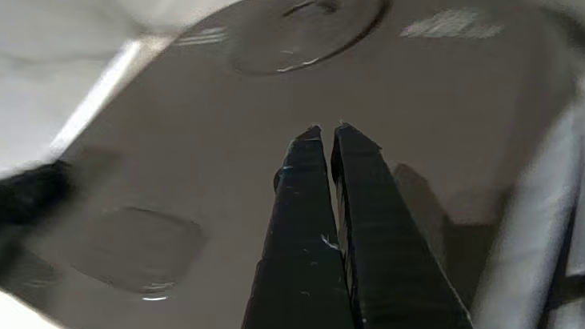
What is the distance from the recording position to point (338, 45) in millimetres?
283

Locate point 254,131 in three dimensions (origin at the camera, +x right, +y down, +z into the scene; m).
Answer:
(-0.020, -0.016, 0.258)

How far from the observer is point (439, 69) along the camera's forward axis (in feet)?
0.79

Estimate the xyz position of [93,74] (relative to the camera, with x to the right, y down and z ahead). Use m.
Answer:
(-0.301, -0.136, 0.772)

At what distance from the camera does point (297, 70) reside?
0.28 m

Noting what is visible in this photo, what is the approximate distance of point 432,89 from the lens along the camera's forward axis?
9.09 inches

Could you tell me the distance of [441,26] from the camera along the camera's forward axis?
10.30 inches

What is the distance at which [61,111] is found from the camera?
0.74 meters

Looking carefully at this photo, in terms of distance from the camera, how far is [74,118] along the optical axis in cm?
75.3

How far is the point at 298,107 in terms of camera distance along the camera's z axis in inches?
10.14

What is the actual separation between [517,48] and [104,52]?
2.248 feet

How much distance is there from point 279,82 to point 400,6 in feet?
0.26

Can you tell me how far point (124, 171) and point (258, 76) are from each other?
92 mm

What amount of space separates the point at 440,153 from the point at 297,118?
7.8cm

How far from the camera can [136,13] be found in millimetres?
772

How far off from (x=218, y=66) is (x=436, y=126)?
15.9 centimetres

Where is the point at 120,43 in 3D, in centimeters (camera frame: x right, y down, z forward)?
(-27.0, -18.9, 80.1)
